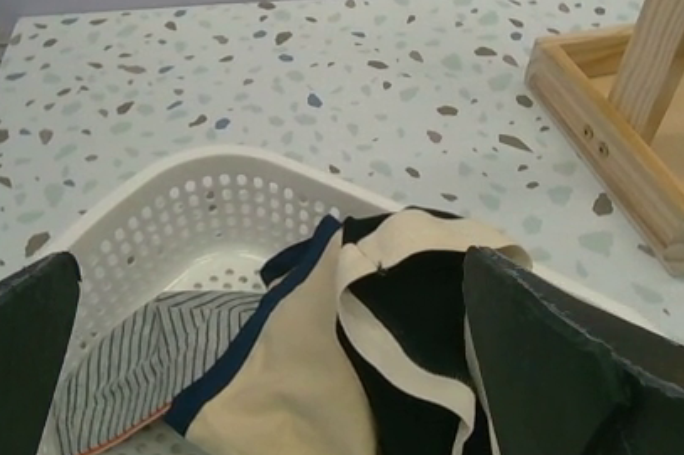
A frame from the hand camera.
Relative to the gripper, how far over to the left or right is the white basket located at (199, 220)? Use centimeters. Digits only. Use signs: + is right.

-6.7

